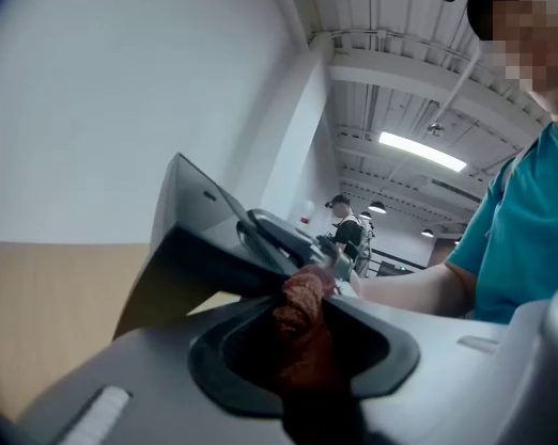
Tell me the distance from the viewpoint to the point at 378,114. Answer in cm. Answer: 177.8
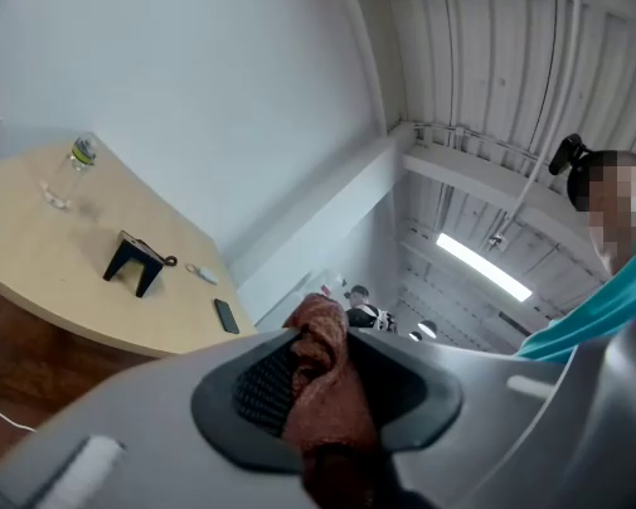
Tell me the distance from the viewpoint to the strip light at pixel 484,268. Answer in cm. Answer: 160.2
